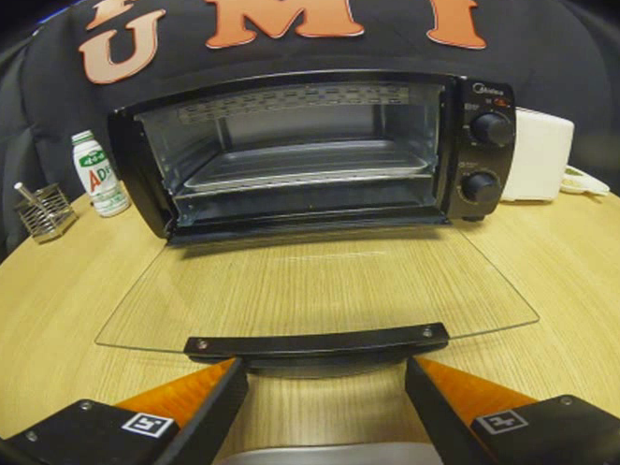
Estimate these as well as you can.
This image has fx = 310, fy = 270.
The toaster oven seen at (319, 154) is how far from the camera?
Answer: 35.1 centimetres
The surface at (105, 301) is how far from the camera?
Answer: 26.1 centimetres
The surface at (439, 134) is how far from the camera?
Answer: 23.0 centimetres
